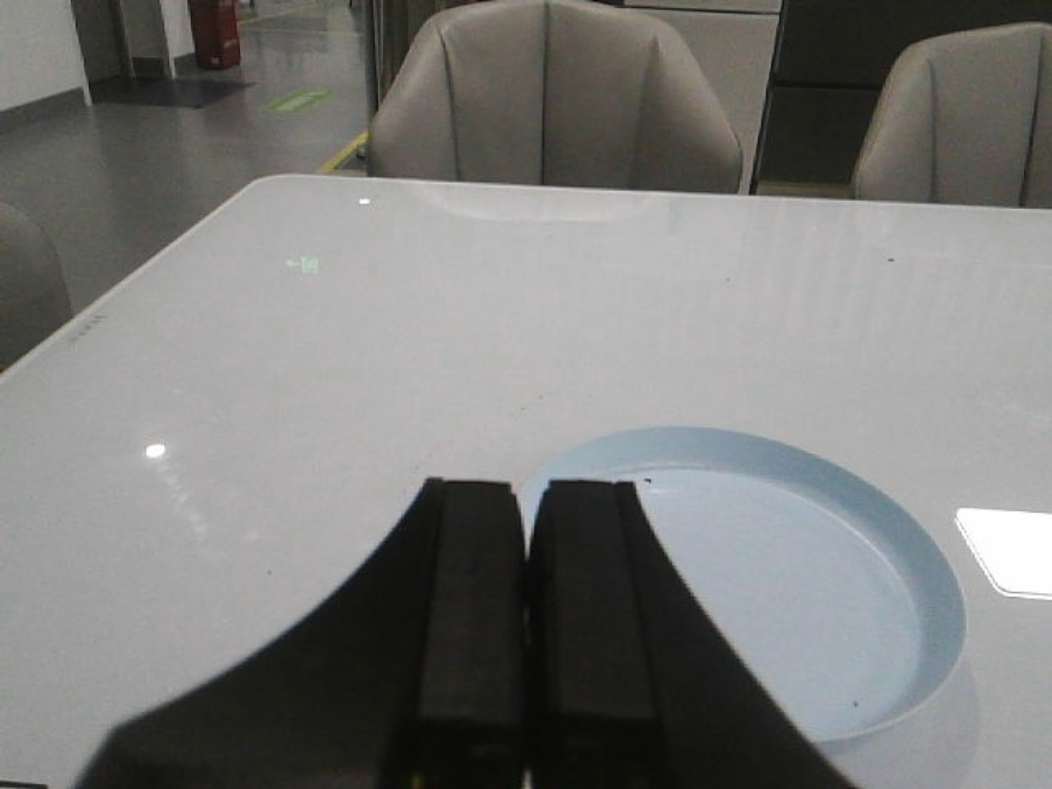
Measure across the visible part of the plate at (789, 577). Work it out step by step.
True span ~ 19.0 cm
Edge pixels: (614, 434), (940, 688)
Span in the image = sqrt((940 - 614)**2 + (688 - 434)**2) = 413 px
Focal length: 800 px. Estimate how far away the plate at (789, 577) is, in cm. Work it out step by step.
Depth = focal length * true span / span in the image = 800 * 19.0 / 413 = 36.8 cm
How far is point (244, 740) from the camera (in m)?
0.064
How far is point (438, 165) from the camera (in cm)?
107.6
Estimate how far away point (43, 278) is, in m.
0.727
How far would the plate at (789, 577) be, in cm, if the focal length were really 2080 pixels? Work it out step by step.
Depth = focal length * true span / span in the image = 2080 * 19.0 / 413 = 95.7 cm
